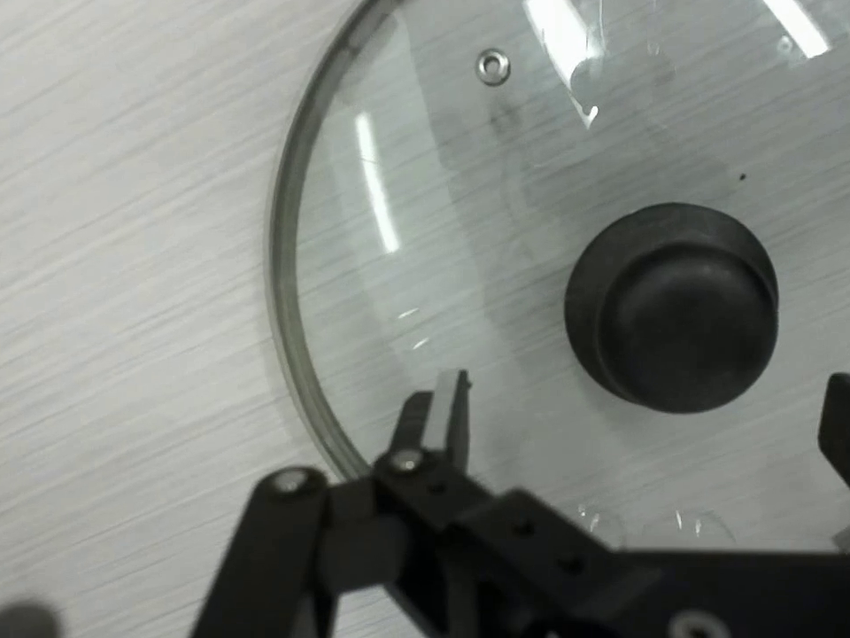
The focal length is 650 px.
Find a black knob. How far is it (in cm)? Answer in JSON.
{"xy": [671, 304], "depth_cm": 15.6}
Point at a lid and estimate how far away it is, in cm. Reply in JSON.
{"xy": [667, 138], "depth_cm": 20.7}
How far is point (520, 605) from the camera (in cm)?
8.6
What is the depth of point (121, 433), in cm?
24.6
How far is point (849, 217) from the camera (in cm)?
21.2
